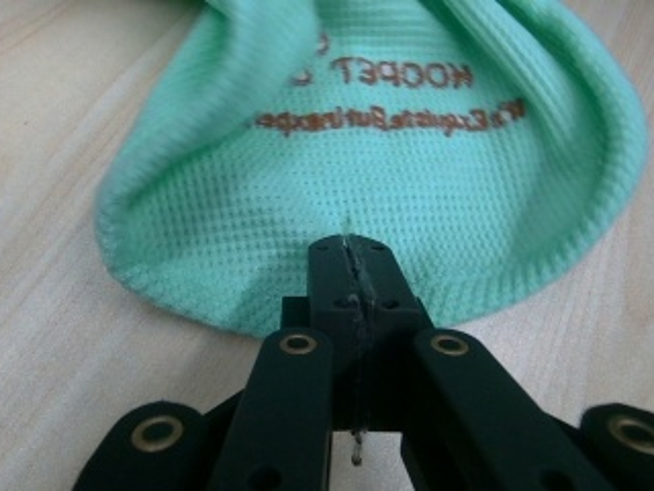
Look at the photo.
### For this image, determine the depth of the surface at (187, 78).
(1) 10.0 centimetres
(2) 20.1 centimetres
(1)

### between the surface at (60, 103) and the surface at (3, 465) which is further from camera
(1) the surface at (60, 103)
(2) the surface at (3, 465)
(1)

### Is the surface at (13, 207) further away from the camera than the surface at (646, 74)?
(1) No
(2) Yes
(1)

